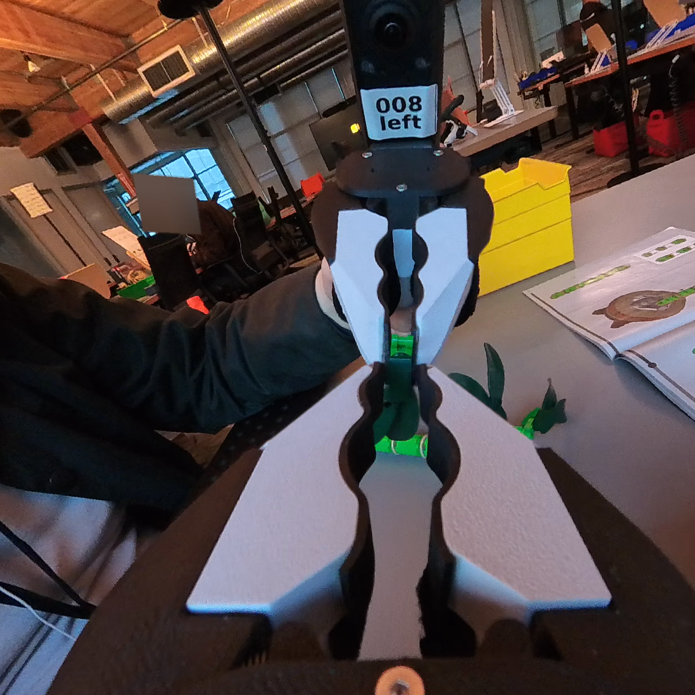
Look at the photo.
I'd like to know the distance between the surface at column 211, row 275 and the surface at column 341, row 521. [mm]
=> ~3680 mm.
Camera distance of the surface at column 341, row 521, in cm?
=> ~7.5 cm.
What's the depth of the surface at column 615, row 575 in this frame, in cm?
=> ~5.8 cm.
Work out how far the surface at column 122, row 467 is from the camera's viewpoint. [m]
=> ~0.400 m.
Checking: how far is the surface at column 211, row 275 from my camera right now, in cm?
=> ~356.9 cm.
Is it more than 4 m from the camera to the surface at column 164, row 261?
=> No.
